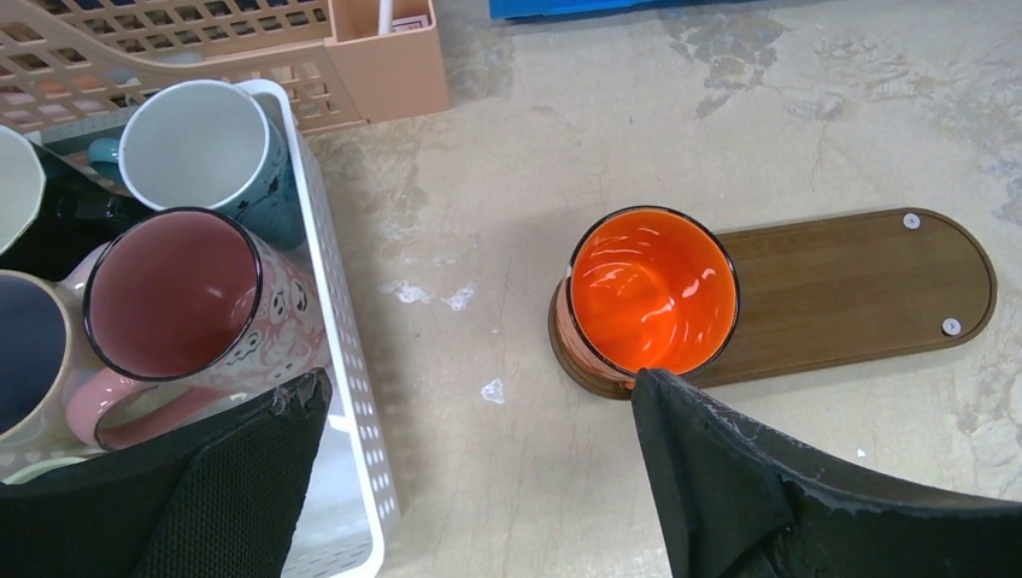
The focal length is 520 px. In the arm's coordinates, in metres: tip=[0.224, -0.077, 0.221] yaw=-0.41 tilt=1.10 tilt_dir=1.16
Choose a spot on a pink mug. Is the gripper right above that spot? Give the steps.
Pink mug: pixel (200, 306)
Where the gripper would land: (506, 413)
Error right in the picture ≈ -0.186 m
Error up in the picture ≈ 0.061 m
Picture right, in the arm's axes = (cos(yaw), sin(yaw)) = (cos(-0.41), sin(-0.41)) = (0.917, -0.399)
Picture up, in the arm's axes = (-sin(yaw), cos(yaw)) = (0.399, 0.917)
Move = error right × picture right + error up × picture up = -0.186 × (0.917, -0.399) + 0.061 × (0.399, 0.917) = (-0.146, 0.130) m
Target = tip + move = (0.224, -0.077) + (-0.146, 0.130) = (0.078, 0.053) m
Distance to move = √((-0.146)² + 0.130²) = 0.195 m
Lined up (within 0.02 m)? 0.195 ≥ 0.02, so no
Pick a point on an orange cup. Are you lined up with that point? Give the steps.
Orange cup: pixel (647, 292)
Where the gripper would land: (506, 413)
Error right in the picture ≈ 0.092 m
Error up in the picture ≈ 0.076 m
Picture right, in the arm's axes = (cos(yaw), sin(yaw)) = (cos(-0.41), sin(-0.41)) = (0.917, -0.399)
Picture up, in the arm's axes = (-sin(yaw), cos(yaw)) = (0.399, 0.917)
Move = error right × picture right + error up × picture up = 0.092 × (0.917, -0.399) + 0.076 × (0.399, 0.917) = (0.115, 0.033) m
Target = tip + move = (0.224, -0.077) + (0.115, 0.033) = (0.339, -0.044) m
Distance to move = √(0.115² + 0.033²) = 0.120 m
Lined up (within 0.02 m)? 0.120 ≥ 0.02, so no
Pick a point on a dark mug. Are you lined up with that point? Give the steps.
Dark mug: pixel (65, 216)
Where the gripper would land: (506, 413)
Error right in the picture ≈ -0.231 m
Error up in the picture ≈ 0.096 m
Picture right, in the arm's axes = (cos(yaw), sin(yaw)) = (cos(-0.41), sin(-0.41)) = (0.917, -0.399)
Picture up, in the arm's axes = (-sin(yaw), cos(yaw)) = (0.399, 0.917)
Move = error right × picture right + error up × picture up = -0.231 × (0.917, -0.399) + 0.096 × (0.399, 0.917) = (-0.174, 0.180) m
Target = tip + move = (0.224, -0.077) + (-0.174, 0.180) = (0.050, 0.103) m
Distance to move = √((-0.174)² + 0.180²) = 0.250 m
Lined up (within 0.02 m)? 0.250 ≥ 0.02, so no
